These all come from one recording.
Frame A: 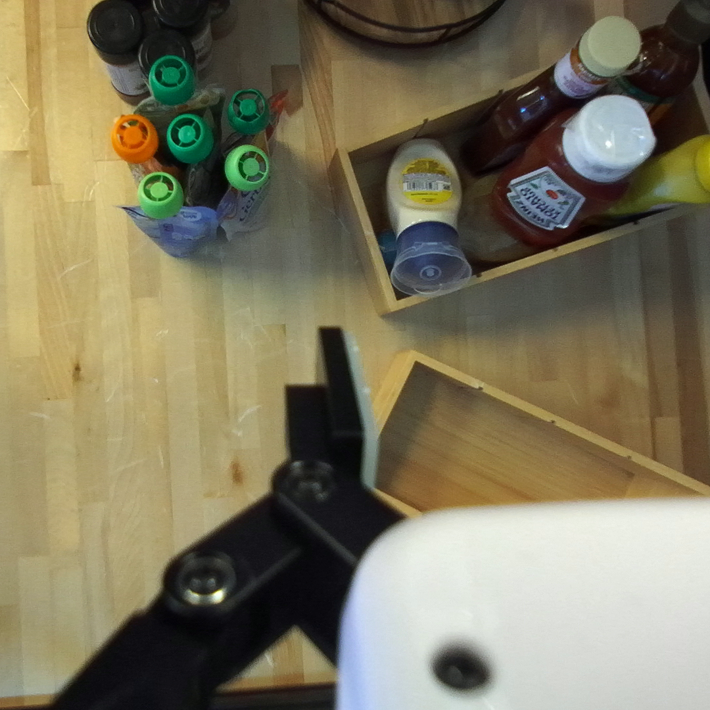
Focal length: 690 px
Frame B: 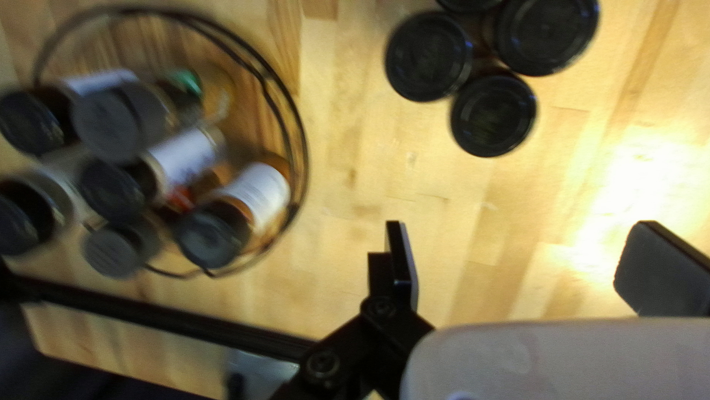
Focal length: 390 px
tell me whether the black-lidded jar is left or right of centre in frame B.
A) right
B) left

A) right

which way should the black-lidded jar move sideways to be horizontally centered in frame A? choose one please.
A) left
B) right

B) right

